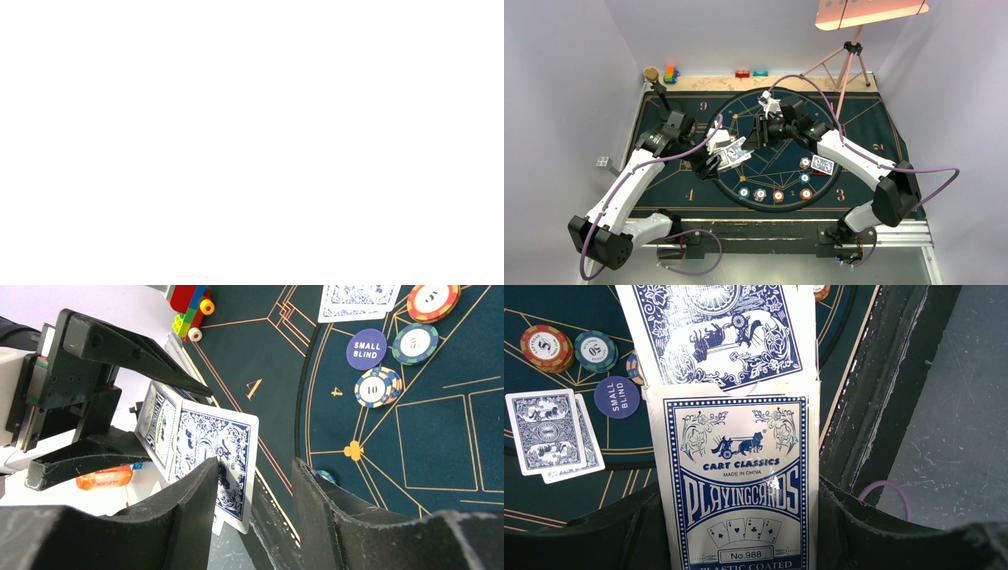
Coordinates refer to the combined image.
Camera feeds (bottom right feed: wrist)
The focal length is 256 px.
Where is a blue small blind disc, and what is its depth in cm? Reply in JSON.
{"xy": [617, 396], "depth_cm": 28.1}
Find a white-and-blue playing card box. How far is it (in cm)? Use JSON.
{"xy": [738, 487], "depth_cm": 10.0}
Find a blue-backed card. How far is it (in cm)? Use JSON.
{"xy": [721, 330], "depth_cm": 9.1}
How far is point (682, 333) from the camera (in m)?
0.089
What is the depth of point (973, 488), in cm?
39.5
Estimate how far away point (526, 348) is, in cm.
24.4
